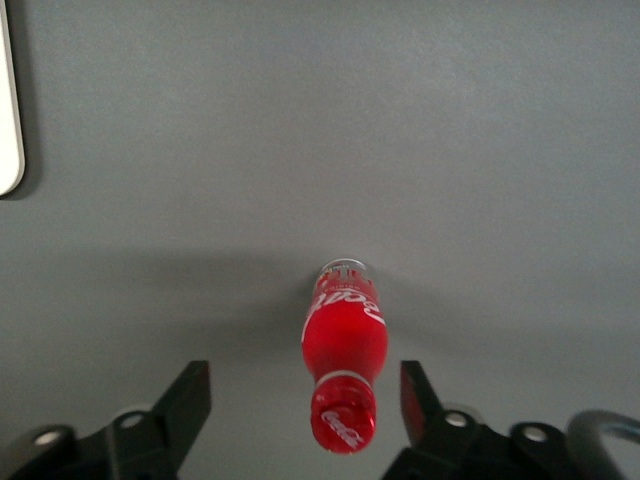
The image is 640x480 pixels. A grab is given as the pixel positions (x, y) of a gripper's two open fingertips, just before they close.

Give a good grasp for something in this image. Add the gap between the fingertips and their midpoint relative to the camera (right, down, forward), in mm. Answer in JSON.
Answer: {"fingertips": [[291, 374], [394, 372]], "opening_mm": 48, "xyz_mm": [8, 62, 178]}

